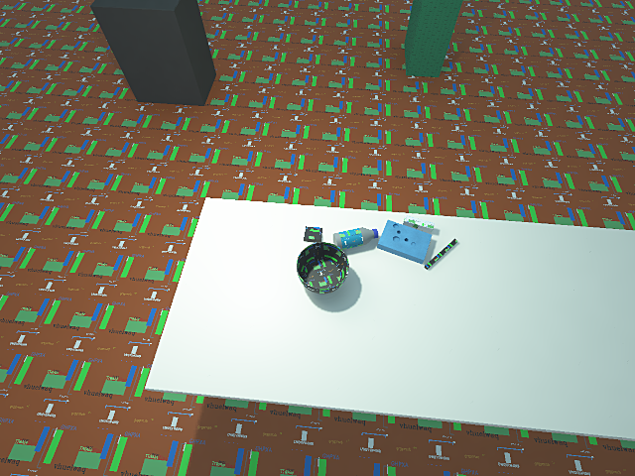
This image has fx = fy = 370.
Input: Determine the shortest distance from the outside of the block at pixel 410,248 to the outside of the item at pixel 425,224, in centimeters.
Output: 1.2
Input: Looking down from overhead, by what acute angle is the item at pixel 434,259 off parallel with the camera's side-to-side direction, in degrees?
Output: 41
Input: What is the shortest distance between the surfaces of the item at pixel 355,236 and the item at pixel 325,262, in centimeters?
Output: 1.9
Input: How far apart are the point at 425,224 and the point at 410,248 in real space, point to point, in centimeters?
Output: 10.4
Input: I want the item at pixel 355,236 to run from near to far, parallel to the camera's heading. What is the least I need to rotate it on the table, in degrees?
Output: 76
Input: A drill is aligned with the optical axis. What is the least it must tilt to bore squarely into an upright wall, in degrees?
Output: 58
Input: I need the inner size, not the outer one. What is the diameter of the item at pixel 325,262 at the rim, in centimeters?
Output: 14.7
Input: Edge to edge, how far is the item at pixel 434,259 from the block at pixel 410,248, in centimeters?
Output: 1.0
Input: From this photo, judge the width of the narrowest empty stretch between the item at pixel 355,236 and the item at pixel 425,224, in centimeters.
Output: 9.9
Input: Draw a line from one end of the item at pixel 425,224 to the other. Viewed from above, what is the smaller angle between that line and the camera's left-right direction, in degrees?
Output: 20
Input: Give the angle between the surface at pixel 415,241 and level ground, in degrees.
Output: 1
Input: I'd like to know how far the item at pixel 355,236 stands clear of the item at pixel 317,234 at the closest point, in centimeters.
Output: 3.5
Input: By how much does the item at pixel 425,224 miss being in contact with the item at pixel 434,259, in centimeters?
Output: 6.4
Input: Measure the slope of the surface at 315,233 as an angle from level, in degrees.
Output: 18
